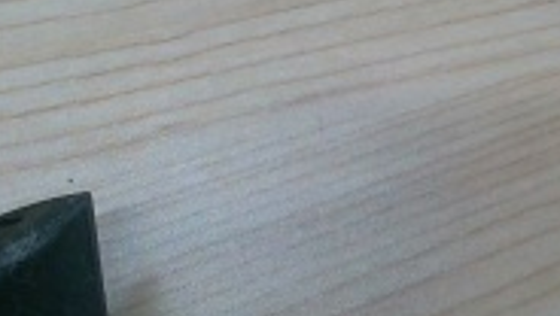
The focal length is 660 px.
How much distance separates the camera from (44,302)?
76mm

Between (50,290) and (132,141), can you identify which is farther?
(132,141)

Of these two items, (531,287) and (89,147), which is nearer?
(531,287)

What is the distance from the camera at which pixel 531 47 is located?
118mm

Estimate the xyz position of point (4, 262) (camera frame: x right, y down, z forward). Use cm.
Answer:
(-2.8, 1.1, 7.2)

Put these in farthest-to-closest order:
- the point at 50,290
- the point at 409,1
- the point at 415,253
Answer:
1. the point at 409,1
2. the point at 415,253
3. the point at 50,290

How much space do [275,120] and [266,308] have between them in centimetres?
3.3

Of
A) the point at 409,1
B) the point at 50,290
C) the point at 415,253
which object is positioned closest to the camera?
the point at 50,290

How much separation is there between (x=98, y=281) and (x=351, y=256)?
3.8 cm

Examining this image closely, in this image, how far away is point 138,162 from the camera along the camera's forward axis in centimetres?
11.5

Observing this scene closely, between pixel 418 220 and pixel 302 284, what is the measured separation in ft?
0.069

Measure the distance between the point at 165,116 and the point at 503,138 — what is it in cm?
5.8

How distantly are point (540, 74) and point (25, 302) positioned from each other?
9.0cm

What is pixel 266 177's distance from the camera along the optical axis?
11.1cm

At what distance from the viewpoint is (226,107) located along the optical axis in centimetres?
11.8

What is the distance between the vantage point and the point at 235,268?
0.104m

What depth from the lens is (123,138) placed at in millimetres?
118

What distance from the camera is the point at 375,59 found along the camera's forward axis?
0.394ft

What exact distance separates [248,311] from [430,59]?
5.5cm

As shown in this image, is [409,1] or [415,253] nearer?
[415,253]

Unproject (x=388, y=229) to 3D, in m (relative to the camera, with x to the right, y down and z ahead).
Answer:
(0.017, 0.011, 0.104)

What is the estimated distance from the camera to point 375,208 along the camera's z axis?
0.106m

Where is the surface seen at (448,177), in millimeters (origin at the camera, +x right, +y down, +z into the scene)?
(28, 3, 107)
